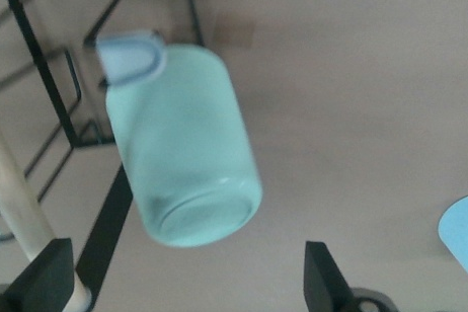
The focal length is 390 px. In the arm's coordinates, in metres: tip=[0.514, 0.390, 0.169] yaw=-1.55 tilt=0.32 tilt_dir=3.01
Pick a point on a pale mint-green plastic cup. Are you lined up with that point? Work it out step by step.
Pale mint-green plastic cup: at (185, 145)
Spot straight below the gripper: (199, 199)
Offset right in the image ≈ -0.008 m
Offset up in the image ≈ 0.020 m
Image right, in the arm's axes = (cos(yaw), sin(yaw)) = (cos(-1.55), sin(-1.55)) = (0.021, -1.000)
Image up, in the arm's axes = (-sin(yaw), cos(yaw)) = (1.000, 0.021)
Move = offset right × image right + offset up × image up = -0.008 × (0.021, -1.000) + 0.020 × (1.000, 0.021) = (0.020, 0.008) m
New position = tip + move = (0.514, 0.390) + (0.020, 0.008) = (0.534, 0.398) m
Distance to move = √(0.020² + 0.008²) = 0.022 m
Lined up (within 0.02 m)? 0.022 ≥ 0.02, so no
